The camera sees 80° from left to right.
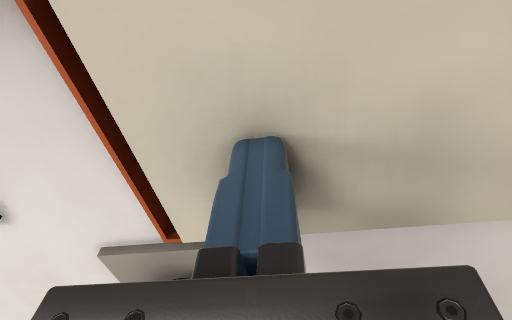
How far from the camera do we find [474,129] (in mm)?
113

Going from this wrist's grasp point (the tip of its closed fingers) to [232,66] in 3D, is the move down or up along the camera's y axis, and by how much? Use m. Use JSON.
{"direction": "up", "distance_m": 0.037}

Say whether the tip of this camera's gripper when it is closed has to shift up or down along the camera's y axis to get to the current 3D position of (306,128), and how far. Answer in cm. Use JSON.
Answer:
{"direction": "up", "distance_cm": 1.7}

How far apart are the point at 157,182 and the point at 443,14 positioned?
0.403ft

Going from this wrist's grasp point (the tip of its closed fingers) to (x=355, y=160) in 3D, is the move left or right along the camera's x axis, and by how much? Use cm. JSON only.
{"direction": "right", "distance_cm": 3.7}

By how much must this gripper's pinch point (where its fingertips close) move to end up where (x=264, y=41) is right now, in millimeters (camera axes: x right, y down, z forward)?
(-1, -43, -35)

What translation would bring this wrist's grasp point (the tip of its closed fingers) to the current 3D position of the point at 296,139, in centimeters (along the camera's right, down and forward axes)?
(1.2, -1.3, -1.2)

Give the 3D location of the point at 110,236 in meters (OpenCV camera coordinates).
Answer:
(-0.111, 0.058, 0.232)

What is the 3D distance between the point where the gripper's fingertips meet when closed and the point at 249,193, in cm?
3.6

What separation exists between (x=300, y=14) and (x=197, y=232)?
117mm

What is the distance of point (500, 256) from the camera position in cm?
22.5

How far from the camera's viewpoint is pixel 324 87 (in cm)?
10.5

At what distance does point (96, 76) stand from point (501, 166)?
0.16 metres

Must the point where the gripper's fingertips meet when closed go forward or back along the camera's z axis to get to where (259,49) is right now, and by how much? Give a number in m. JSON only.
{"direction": "back", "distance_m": 0.034}

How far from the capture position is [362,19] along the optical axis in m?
0.09

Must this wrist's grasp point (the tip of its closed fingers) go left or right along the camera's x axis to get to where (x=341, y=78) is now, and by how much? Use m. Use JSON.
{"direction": "right", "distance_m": 0.025}

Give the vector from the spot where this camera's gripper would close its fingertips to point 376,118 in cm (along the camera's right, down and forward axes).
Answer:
(4.0, -2.1, -1.9)

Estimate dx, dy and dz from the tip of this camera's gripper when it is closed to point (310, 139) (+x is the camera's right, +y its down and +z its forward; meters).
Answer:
(0.017, -0.013, -0.012)

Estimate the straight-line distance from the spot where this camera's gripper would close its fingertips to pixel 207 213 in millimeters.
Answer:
40

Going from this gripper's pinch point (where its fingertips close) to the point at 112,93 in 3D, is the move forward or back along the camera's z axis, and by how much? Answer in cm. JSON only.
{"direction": "back", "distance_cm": 2.1}
